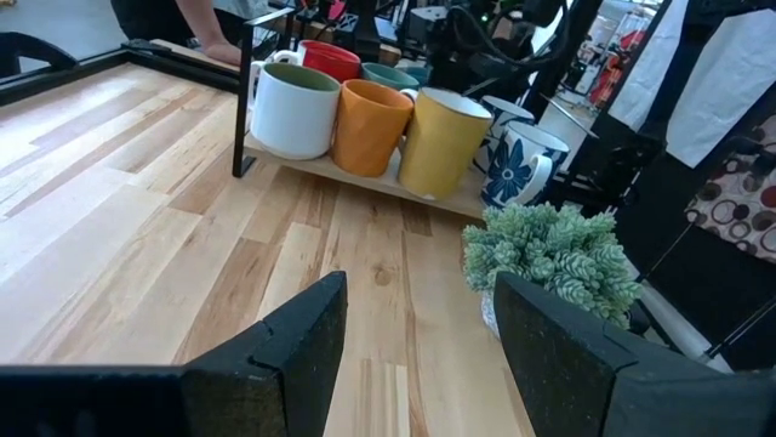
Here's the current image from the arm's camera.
> Robot, is the thin wooden tray at (464, 204) under 270 mm from your finger tips? Answer in JSON.
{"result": false}
> The yellow mug at (451, 119): lateral and vertical shift needed to align the TCP? Report lengths in mm. Answer in JSON. Use signs: + is left and down.
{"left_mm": -59, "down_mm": -12}
> fingertips to the yellow mug at (451, 119), forward component along the gripper's pointing direction only? Report lengths in mm. Answer in JSON.
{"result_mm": 367}
> If the jaws kept going straight ahead, would they pass within 18 mm of the orange mug at (376, 108)? Answer in JSON.
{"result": false}
> Please say distance from gripper finger tip until the blue-grey mug at (531, 152). Report lengths in mm. Answer in JSON.
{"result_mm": 410}
